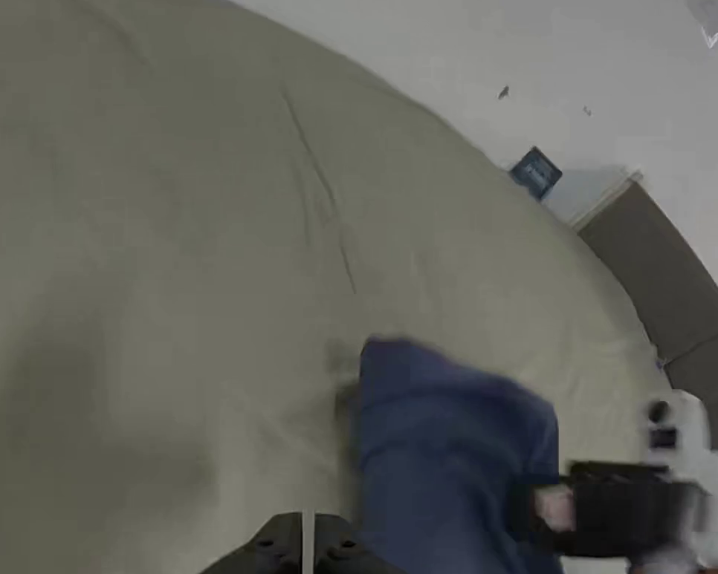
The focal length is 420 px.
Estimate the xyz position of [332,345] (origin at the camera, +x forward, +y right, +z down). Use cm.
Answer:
(27.5, -1.7, 3.9)

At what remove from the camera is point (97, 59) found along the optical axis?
1.056ft

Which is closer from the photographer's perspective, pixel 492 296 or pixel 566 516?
pixel 566 516

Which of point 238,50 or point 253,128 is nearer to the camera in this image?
point 253,128

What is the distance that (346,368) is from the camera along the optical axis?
27.0 centimetres

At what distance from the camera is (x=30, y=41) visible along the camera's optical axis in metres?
0.281

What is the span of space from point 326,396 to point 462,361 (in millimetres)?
165

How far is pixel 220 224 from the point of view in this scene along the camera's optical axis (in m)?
0.281

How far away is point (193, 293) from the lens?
23.1 cm

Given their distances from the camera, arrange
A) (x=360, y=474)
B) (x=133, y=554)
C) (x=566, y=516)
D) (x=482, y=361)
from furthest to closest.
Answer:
(x=482, y=361) → (x=360, y=474) → (x=566, y=516) → (x=133, y=554)

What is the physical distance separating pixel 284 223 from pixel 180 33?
372 mm

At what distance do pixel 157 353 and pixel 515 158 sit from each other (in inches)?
53.70

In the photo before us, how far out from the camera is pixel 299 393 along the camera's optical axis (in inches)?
9.24

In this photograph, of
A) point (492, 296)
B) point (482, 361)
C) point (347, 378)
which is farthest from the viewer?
point (492, 296)

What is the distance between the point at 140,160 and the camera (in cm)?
27.1

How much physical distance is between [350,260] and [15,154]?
26.6cm

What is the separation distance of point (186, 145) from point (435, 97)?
3.289ft

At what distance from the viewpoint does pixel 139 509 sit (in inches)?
5.60

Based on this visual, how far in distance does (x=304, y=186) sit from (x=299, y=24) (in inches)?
32.06

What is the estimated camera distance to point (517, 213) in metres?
0.923

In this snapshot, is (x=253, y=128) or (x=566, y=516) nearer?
(x=566, y=516)

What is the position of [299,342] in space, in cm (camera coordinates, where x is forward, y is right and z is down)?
(25.8, -3.7, 3.4)

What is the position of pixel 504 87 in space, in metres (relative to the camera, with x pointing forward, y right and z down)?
(1.135, 0.435, -0.597)
